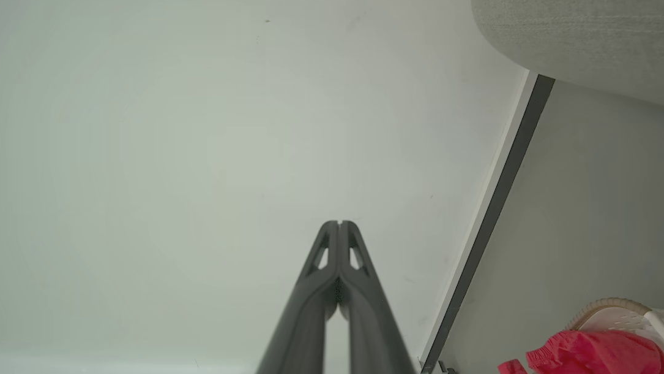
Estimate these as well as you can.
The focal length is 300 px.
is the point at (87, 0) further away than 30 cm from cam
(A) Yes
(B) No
A
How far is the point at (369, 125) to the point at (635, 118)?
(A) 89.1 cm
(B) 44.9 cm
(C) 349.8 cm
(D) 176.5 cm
B
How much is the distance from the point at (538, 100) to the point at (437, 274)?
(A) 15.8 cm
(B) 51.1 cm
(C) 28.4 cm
B
